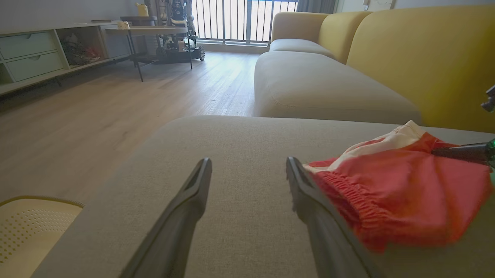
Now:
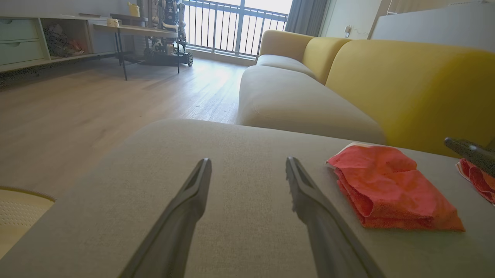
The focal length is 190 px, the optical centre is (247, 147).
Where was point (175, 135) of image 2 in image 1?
[193, 134]
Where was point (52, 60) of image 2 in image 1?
[71, 69]
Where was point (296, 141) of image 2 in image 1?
[324, 130]
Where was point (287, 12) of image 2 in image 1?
out of view
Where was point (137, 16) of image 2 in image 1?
[146, 16]
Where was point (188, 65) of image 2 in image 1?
[200, 59]
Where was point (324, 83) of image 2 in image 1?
[344, 62]
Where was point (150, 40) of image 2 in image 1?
[161, 38]
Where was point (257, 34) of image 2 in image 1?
[267, 19]
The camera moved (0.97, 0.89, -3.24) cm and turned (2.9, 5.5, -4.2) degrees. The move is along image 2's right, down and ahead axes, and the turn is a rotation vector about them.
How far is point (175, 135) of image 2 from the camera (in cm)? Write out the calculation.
In image 1: (193, 134)
Lens distortion: small
Corrected for the turn = (193, 134) rotated by (-2.9, -5.5, 4.2) degrees = (174, 139)
Parallax in y = 139 - 135 = 4 px, too small to triangulate
Depth ~ 40.7 cm
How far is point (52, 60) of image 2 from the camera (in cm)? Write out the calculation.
In image 1: (71, 69)
Lens distortion: too large to triangulate
Depth ~ 154.4 cm
